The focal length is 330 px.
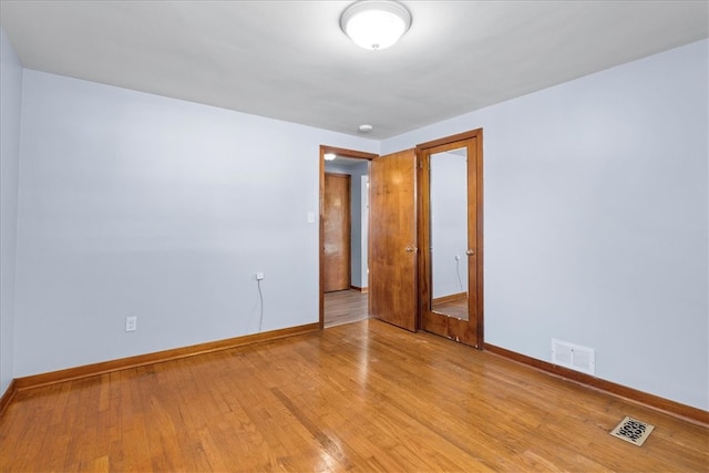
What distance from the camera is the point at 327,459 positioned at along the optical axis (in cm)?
170

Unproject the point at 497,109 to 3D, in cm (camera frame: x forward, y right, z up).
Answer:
(312, 134, 119)

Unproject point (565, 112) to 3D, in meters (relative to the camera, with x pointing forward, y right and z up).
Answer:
(2.64, 1.68, 0.99)

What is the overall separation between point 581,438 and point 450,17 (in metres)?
2.45

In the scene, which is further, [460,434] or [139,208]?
[139,208]

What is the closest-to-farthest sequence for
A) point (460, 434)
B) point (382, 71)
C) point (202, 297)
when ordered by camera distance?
point (460, 434)
point (382, 71)
point (202, 297)

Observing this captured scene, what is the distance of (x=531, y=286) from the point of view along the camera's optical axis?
9.44ft

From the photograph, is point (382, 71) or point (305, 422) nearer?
point (305, 422)

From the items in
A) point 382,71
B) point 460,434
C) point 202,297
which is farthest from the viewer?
point 202,297

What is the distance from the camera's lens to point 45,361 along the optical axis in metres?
2.49

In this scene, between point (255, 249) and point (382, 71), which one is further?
point (255, 249)

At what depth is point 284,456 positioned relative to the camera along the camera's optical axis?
172 cm

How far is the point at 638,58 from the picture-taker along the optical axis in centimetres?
225

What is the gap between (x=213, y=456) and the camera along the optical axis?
1.73 m

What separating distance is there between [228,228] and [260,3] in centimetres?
210

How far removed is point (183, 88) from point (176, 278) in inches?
64.8

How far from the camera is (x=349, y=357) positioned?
307 centimetres

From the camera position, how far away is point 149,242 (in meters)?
2.89

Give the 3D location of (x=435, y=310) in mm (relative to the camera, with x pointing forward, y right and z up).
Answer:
(3699, 905, -825)

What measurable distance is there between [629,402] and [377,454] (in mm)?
1840

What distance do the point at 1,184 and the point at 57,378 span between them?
148 cm

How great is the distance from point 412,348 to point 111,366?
2624 mm

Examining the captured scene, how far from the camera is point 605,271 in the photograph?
2.44 metres
